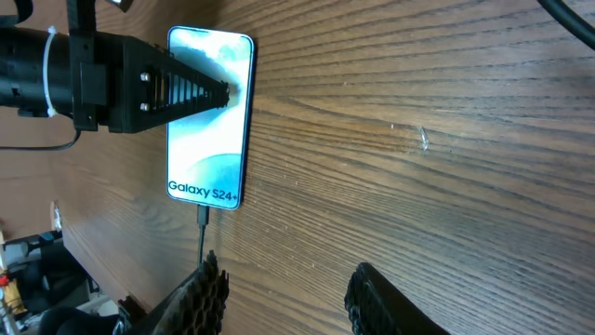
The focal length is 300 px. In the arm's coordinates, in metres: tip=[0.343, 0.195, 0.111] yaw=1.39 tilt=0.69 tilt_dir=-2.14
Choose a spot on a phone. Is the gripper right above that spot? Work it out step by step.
Phone: at (207, 135)
Spot straight below the gripper: (412, 193)
Offset right in the image ≈ -0.182 m
Offset up in the image ≈ 0.028 m
Image right, in the arm's axes = (cos(yaw), sin(yaw)) = (cos(1.39), sin(1.39)) = (0.180, 0.984)
Image up, in the arm's axes = (-sin(yaw), cos(yaw)) = (-0.984, 0.180)
Move = offset right × image right + offset up × image up = -0.182 × (0.180, 0.984) + 0.028 × (-0.984, 0.180) = (-0.060, -0.174) m
Goal = tip + move = (0.343, 0.195) + (-0.060, -0.174) = (0.283, 0.021) m
Distance to move = √((-0.060)² + (-0.174)²) = 0.184 m
Lined up (within 0.02 m)? 0.184 ≥ 0.02, so no
